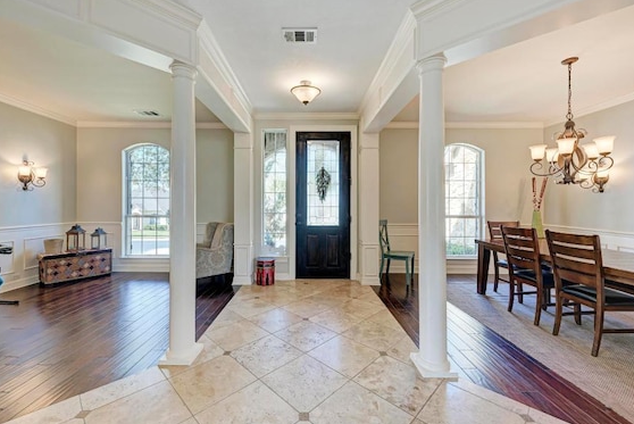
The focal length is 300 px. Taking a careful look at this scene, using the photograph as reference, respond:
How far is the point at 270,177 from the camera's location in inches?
205

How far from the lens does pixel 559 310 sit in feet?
9.98

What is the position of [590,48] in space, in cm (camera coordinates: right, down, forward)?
(263, -159, 293)

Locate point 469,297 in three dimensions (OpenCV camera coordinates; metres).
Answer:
(2.11, 1.17, 4.29)

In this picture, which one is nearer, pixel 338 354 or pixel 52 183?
pixel 338 354

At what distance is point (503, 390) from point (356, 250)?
3.12 m

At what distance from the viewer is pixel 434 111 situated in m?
2.28

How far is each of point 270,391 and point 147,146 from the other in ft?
17.4

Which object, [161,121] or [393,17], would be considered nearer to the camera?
[393,17]

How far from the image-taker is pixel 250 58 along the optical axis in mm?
3050

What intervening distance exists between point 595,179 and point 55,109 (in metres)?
8.42

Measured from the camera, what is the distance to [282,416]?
1862mm

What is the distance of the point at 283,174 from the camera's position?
520 centimetres

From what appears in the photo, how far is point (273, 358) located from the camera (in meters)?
2.52

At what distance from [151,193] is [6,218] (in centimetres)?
204

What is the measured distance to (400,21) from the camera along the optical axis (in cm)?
242

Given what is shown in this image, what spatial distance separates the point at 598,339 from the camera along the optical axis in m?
2.66

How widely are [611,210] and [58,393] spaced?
6.73 m

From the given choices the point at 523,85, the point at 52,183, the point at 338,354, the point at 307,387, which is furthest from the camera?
the point at 52,183

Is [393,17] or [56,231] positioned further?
[56,231]

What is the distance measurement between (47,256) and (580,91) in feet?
26.4

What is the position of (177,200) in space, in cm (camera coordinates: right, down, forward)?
(-113, -10, 237)

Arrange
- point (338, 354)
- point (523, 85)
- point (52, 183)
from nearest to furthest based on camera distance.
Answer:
point (338, 354), point (523, 85), point (52, 183)
